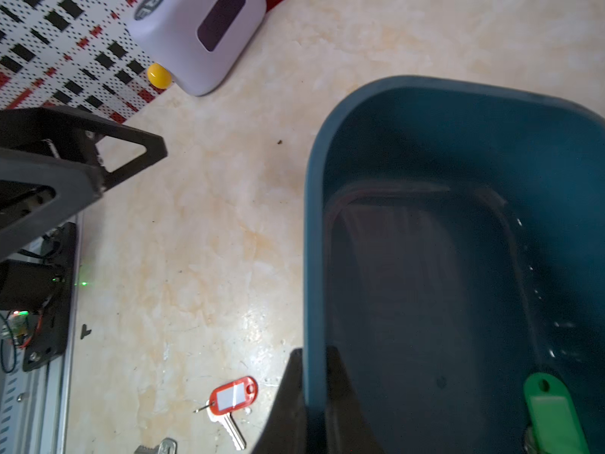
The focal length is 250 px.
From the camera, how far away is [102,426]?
11.60 inches

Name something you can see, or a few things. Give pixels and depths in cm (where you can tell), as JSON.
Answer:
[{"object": "green key", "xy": [554, 413], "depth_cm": 12.4}, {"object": "box", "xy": [458, 130]}]

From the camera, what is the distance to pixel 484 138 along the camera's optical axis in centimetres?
12.5

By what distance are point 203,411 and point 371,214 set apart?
0.243m

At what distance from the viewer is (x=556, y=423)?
122 mm

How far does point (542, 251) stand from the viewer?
13.7 cm

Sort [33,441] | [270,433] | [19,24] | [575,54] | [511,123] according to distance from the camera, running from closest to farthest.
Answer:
[270,433] → [511,123] → [575,54] → [33,441] → [19,24]

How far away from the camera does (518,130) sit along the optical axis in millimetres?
119

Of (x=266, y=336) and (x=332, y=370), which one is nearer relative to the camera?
(x=332, y=370)

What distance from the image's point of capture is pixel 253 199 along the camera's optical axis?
31.0 cm

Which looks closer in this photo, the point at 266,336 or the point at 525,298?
the point at 525,298

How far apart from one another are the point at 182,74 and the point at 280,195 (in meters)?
0.245

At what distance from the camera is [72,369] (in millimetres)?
341

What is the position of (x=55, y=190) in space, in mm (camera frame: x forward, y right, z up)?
(124, -116, 16)

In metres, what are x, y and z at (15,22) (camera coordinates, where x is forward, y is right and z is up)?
(0.392, -0.428, 0.285)

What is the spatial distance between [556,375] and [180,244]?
0.361 m

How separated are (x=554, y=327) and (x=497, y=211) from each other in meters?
0.065

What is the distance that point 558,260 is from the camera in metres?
0.130
